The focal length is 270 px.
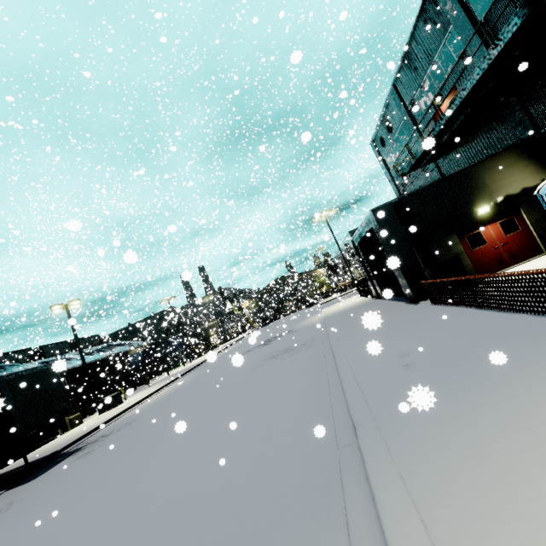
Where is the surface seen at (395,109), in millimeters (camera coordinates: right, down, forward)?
(10314, -13764, 23000)

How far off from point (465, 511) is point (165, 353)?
51.5 meters

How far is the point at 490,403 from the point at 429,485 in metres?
1.63

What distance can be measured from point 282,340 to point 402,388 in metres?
17.5

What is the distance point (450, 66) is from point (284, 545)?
22.3 meters

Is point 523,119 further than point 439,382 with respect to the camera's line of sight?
Yes

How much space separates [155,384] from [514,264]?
3124cm

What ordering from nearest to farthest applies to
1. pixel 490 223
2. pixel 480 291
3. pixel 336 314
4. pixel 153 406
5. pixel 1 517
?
pixel 480 291 → pixel 1 517 → pixel 490 223 → pixel 153 406 → pixel 336 314

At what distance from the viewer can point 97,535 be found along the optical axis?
5141 mm

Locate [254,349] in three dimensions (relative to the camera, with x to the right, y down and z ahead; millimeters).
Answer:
(-1661, 6914, 24719)

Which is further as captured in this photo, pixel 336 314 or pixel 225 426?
pixel 336 314

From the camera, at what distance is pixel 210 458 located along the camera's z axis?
20.8 ft

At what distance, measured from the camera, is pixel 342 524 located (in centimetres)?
315

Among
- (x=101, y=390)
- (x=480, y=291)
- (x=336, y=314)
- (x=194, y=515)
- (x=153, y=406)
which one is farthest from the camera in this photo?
(x=101, y=390)

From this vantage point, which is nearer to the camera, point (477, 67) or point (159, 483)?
point (159, 483)

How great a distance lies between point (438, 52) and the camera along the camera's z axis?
1614cm

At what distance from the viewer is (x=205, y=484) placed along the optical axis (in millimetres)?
5305

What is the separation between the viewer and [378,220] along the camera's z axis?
13.2 meters

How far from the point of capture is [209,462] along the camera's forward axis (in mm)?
6145

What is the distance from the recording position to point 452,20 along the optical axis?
1412 cm

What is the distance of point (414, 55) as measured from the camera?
18.1 meters

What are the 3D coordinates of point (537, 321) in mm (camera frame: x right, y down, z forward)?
(5386, 980, 5551)

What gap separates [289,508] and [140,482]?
4951 millimetres
